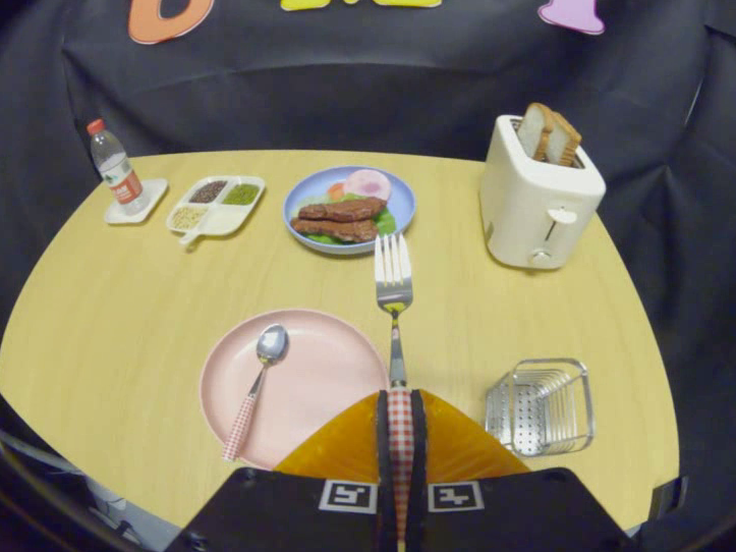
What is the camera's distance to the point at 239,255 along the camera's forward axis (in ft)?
1.51

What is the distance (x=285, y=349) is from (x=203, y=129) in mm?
686

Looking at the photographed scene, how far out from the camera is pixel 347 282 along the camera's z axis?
1.402 ft

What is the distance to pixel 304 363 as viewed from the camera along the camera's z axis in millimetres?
347

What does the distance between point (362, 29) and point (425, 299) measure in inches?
23.82

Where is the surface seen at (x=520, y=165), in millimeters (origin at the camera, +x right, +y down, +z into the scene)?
(173, -145, 327)

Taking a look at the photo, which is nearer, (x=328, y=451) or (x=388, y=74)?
(x=328, y=451)

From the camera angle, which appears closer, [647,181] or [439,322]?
[439,322]

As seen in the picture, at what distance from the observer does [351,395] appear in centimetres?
32.2

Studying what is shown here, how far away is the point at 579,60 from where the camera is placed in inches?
17.33

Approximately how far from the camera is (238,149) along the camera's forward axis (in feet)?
2.37

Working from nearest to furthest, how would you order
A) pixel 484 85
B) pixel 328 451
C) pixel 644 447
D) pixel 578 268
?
pixel 328 451, pixel 644 447, pixel 578 268, pixel 484 85

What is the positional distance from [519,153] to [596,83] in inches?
18.59

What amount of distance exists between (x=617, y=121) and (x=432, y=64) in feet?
1.57

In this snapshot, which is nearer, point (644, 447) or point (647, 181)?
point (644, 447)

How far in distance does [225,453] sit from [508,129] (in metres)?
0.57

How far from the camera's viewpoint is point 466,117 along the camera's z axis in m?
0.62

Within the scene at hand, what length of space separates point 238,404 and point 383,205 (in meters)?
0.37

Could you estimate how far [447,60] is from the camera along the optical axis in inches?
20.16

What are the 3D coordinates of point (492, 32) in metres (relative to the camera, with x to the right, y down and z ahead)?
(0.227, -0.557, 0.436)

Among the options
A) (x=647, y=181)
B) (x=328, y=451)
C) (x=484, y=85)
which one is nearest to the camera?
(x=328, y=451)

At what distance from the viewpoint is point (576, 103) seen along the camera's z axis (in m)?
0.53

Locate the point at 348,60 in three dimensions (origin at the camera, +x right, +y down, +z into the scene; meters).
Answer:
(-0.059, -0.501, 0.533)
